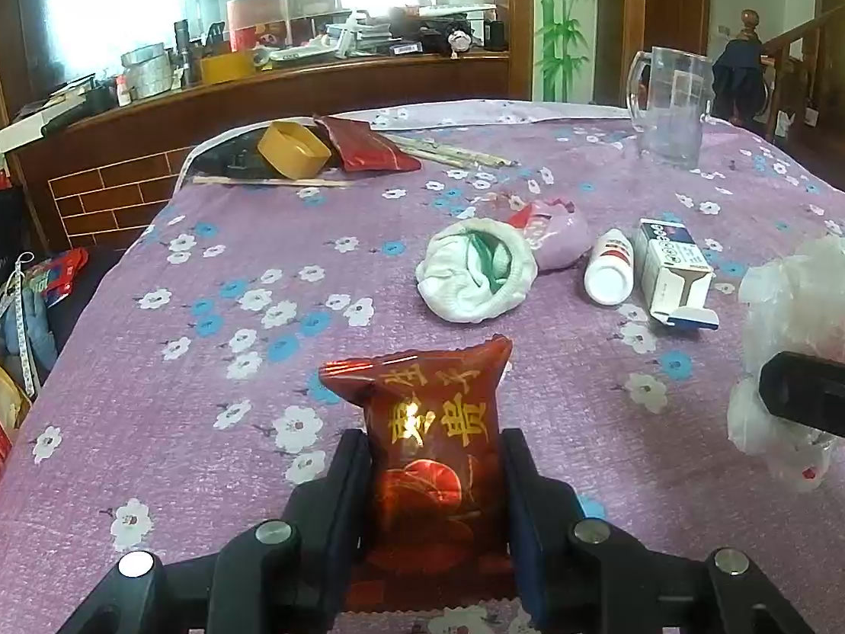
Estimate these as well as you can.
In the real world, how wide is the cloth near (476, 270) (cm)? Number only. 6.5
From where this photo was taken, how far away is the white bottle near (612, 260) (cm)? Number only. 26.0
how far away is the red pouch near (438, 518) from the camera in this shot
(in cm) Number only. 9.3
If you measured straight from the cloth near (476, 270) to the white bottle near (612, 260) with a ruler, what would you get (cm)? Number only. 8.2
